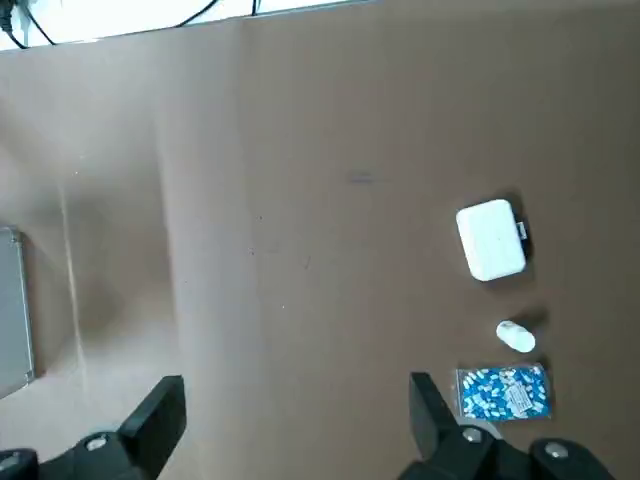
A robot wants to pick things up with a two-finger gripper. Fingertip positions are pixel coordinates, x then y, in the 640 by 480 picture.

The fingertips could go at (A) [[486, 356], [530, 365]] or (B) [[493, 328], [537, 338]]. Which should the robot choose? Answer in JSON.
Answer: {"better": "B", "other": "misses"}

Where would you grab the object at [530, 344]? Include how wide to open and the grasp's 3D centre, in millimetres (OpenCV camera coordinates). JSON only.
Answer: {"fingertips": [[505, 351], [524, 320]], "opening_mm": 53, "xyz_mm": [278, 136, 553]}

